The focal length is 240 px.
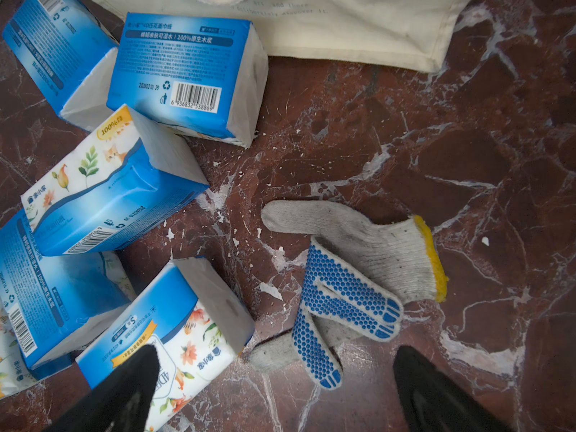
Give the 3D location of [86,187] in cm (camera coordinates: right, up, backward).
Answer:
(-17.2, 2.3, -19.7)

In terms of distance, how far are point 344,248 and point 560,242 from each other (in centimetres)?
17.8

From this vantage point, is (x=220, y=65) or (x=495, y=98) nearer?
(x=220, y=65)

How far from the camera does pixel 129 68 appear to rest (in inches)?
8.60

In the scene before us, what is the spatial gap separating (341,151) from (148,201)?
0.190 m

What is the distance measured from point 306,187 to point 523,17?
24.1cm

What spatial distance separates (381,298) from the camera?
0.714 feet

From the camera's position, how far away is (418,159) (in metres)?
0.241

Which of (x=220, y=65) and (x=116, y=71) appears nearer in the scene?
(x=220, y=65)

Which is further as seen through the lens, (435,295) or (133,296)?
(133,296)

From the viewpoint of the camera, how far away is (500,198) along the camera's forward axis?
228mm

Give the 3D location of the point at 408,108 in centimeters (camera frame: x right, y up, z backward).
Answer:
(11.7, 9.8, -24.5)

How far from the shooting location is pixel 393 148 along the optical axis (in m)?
0.245

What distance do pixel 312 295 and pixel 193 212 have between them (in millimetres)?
159

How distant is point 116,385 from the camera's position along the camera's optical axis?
68 millimetres

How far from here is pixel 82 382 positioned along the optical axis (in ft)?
0.941

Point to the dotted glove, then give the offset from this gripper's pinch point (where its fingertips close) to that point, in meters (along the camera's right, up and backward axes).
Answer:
(367, 261), offset (0.079, 0.011, -0.137)

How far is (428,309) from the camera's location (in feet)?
0.757
